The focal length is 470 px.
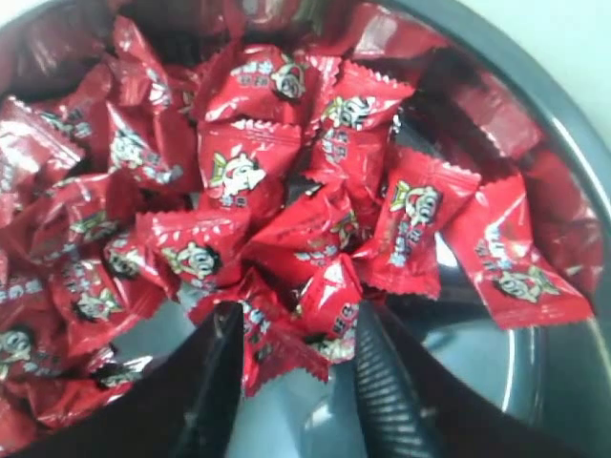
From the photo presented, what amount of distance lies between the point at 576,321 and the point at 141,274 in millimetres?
123

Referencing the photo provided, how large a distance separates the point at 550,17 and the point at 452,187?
63 millimetres

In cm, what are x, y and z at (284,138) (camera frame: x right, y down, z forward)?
(-0.6, -2.1, 14.0)

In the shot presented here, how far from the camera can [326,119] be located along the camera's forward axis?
0.450 ft

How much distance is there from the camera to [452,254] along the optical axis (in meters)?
0.147

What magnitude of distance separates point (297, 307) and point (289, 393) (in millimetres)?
34

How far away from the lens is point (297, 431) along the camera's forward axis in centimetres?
15.8

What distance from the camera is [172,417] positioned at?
0.222 ft

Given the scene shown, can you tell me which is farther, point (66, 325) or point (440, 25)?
point (66, 325)

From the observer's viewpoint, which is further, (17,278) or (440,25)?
(17,278)

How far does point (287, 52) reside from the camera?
0.476ft

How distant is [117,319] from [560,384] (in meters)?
0.134

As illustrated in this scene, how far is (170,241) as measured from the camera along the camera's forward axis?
0.134 meters

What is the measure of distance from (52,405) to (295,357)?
7.7cm

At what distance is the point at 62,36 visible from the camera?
0.454 ft

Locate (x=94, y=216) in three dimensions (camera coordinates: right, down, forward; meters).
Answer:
(-0.060, 0.002, 0.136)

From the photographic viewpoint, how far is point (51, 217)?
13.3cm

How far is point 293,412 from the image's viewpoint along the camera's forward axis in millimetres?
158

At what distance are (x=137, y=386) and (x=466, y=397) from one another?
53mm

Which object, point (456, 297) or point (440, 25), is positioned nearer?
point (440, 25)

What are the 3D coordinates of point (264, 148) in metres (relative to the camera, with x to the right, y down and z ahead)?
(-0.012, -0.018, 0.141)
